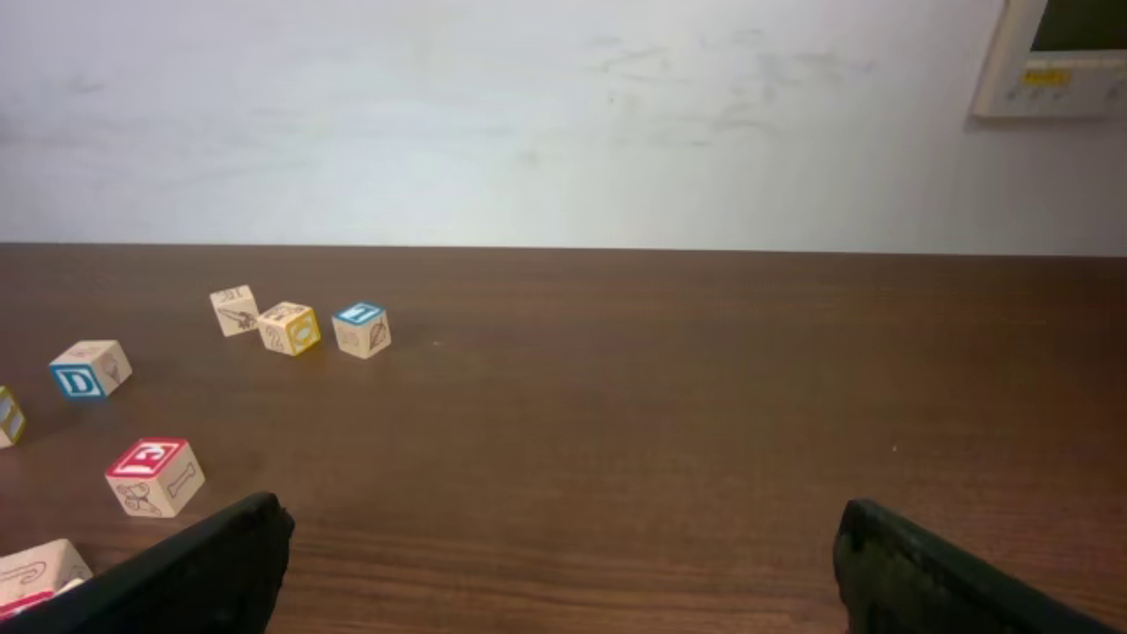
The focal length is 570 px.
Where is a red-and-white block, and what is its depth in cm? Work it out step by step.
Location: (154, 476)
Edges: (130, 447), (183, 507)
Size in the image = √((183 - 130)² + (507 - 447)²) = 80 px
True size ≈ 4.4 cm
Distance from the camera = focal length × true size / size in the image = 570 × 4.4 / 80 = 31.4 cm
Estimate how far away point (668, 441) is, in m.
0.361
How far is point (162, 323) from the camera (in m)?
0.504
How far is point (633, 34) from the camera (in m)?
0.519
